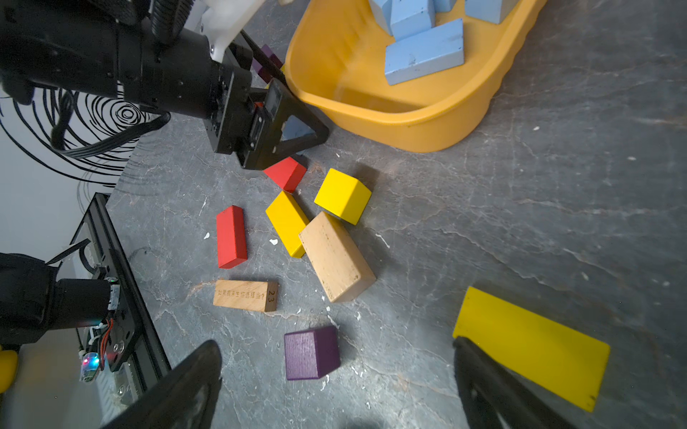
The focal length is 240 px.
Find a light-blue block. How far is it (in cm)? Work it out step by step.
Location: (428, 52)
Opposite edges: (419, 33), (431, 73)
Apparent span = √((431 - 419)² + (73 - 33)²) = 42 px
True span ≈ 3.3 cm
Distance from the camera = focal length · true span / apparent span = 240 · 3.3 / 42 = 18.9 cm
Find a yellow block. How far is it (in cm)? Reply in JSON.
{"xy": [545, 350], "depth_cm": 12.0}
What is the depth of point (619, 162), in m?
0.134
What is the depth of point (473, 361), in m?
0.082
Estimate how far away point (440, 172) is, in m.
0.181
